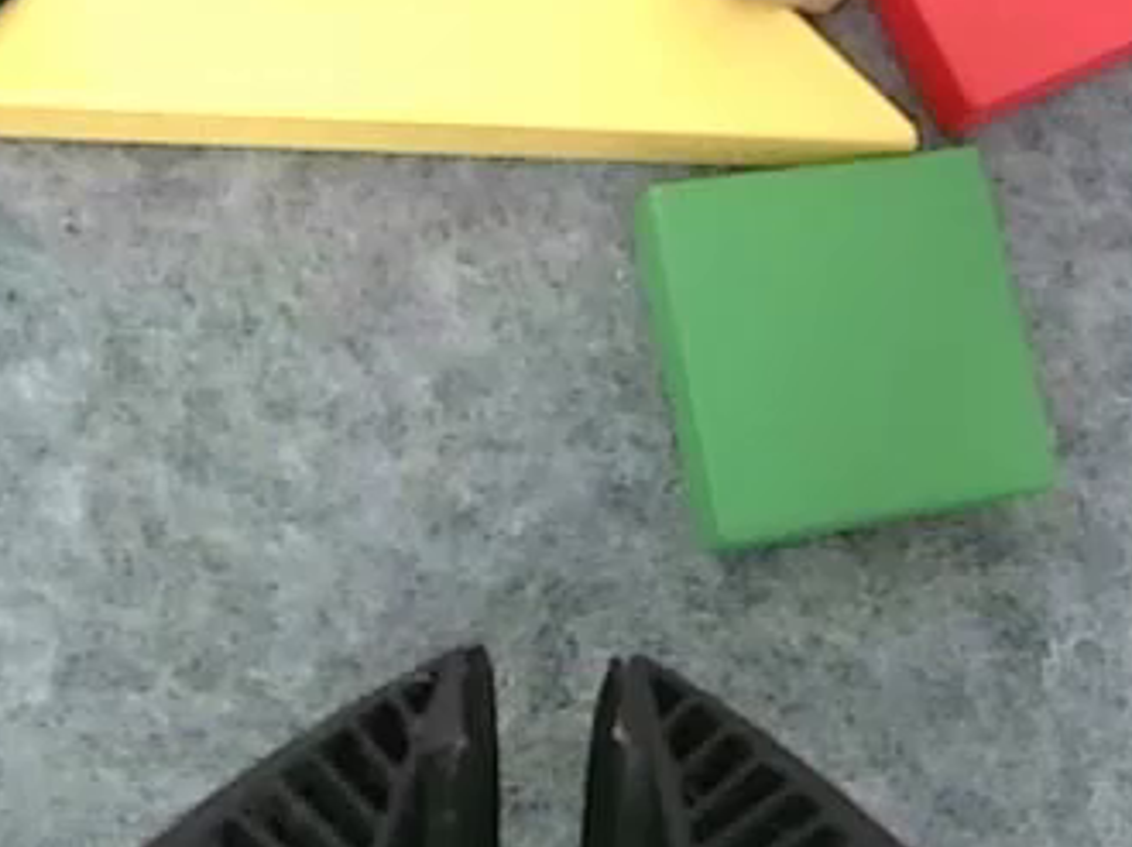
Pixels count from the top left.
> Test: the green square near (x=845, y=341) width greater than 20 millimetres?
Yes.
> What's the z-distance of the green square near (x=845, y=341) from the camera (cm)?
15.7 centimetres.
